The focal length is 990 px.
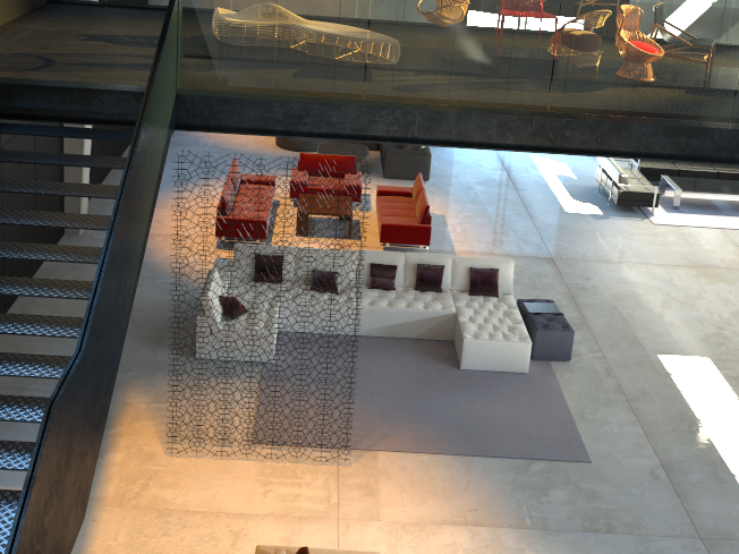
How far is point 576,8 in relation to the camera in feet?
72.3

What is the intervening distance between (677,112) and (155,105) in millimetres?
6224

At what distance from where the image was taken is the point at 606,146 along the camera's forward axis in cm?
943

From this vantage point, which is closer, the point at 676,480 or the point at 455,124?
the point at 455,124

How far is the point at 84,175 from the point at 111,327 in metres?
9.03

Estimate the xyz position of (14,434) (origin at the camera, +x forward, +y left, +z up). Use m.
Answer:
(10.68, 3.72, -1.63)

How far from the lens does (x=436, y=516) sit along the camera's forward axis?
10039 mm

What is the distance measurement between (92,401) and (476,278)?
25.8 feet

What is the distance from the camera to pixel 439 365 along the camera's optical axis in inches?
502

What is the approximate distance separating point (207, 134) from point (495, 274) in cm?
990

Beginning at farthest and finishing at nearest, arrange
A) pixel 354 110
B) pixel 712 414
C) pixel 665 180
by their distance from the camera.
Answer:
pixel 665 180, pixel 712 414, pixel 354 110

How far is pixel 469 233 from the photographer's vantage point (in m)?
17.1

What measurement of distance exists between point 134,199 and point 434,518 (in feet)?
14.9

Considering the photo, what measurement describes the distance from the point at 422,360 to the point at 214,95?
5.11 meters

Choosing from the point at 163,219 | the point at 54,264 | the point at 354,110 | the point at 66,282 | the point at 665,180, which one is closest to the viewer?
the point at 66,282

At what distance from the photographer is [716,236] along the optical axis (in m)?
17.9

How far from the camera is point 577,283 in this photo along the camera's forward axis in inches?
610

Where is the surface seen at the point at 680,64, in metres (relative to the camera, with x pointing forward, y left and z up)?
(12.68, -4.02, 2.74)

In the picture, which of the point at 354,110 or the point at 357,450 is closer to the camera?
the point at 354,110

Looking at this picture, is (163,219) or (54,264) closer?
(54,264)

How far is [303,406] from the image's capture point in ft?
34.8

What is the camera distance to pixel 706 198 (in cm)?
1986

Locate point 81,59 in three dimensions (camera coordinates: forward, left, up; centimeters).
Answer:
(1024, 305, 228)
